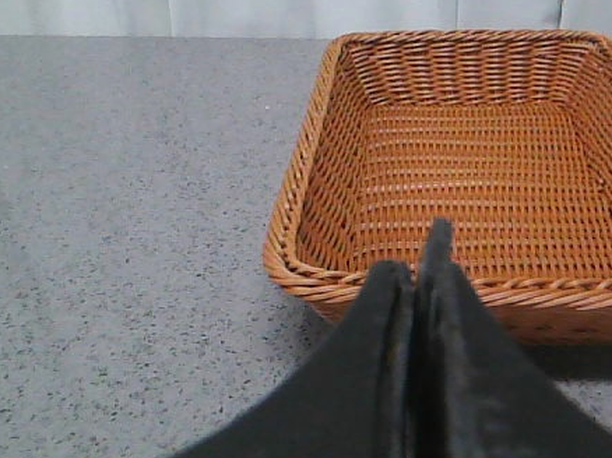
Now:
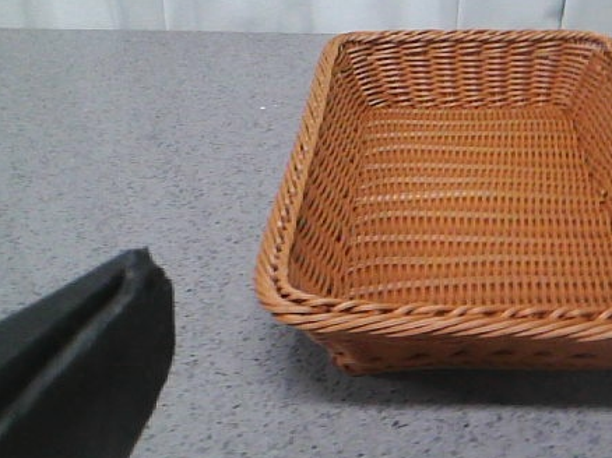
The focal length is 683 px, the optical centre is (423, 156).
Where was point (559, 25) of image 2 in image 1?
[557, 26]
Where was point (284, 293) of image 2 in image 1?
[292, 267]
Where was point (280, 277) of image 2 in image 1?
[288, 252]
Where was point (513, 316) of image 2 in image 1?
[514, 286]
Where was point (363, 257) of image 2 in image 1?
[368, 242]
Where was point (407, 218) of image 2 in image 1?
[410, 206]
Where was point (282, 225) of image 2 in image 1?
[289, 207]
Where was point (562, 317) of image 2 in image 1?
[561, 287]
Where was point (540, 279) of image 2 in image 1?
[540, 261]
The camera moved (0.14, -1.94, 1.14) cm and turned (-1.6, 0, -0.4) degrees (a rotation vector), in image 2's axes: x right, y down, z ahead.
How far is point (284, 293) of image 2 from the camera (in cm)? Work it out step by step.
Same point in image 1: (292, 267)
Lens distortion: small
With the camera's turn undone = (292, 267) rotated by (1.6, 0, 0.4) degrees = (292, 247)
Disparity in y = 247 - 293 = -46 px
Pixels from centre = 247 - 156 = 91 px
Depth = (focal length · move down - pixels from centre · move ahead) / disparity = (683 · (-1.94) - 91 · 1.14) / (-46) = (-1325.02 - 103.74) / (-46) = -1428.76 / (-46) = 31.1 cm
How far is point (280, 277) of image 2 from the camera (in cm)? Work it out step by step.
Same point in image 1: (288, 252)
Lens distortion: small
With the camera's turn undone = (288, 252) rotated by (1.6, 0, 0.4) degrees = (288, 232)
Disparity in y = 232 - 277 = -45 px
Pixels from centre = 232 - 156 = 76 px
Depth = (focal length · move down - pixels from centre · move ahead) / disparity = (683 · (-1.94) - 76 · 1.14) / (-45) = (-1325.02 - 86.64) / (-45) = -1411.66 / (-45) = 31.4 cm
